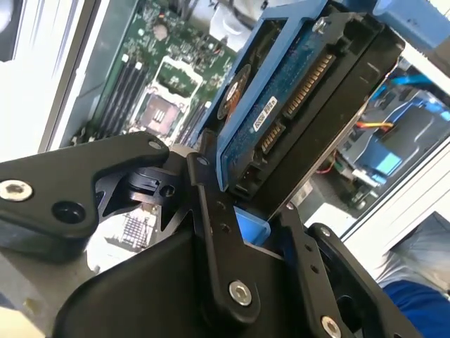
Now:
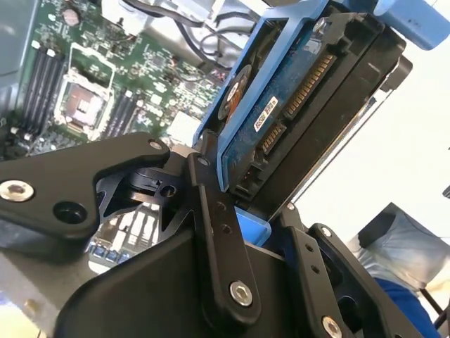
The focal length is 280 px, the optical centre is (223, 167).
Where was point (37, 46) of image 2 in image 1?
[126, 59]
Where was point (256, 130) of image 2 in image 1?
moved
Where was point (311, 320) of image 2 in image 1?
on the gripper
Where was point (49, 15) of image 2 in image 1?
[139, 30]
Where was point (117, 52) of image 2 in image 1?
[199, 65]
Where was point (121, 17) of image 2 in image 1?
[226, 35]
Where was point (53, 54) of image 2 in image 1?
[139, 67]
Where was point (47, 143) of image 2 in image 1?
hidden
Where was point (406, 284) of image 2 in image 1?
[434, 286]
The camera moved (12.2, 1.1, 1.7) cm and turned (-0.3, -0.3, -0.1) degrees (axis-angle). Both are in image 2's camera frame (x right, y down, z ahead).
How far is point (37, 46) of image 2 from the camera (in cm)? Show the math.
Match in image 1: (126, 59)
Lens distortion: small
Without the rotation = (126, 59) rotated by (0.3, 0.3, 0.1) degrees = (128, 57)
Shift in x = 128 − 37 = 91 px
Pixels from centre = 128 − 223 = -95 px
Depth = (focal length × move right − pixels from centre × move ahead) ÷ shift = (280 × 12.2 − (-95) × 1.7) ÷ 91 = (3416 − (-161.5)) ÷ 91 = 3577.5 ÷ 91 = 39.3 cm
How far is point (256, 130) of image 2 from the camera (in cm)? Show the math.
Match in image 1: it moved, so can't triangulate
Depth ≈ 11.0 cm
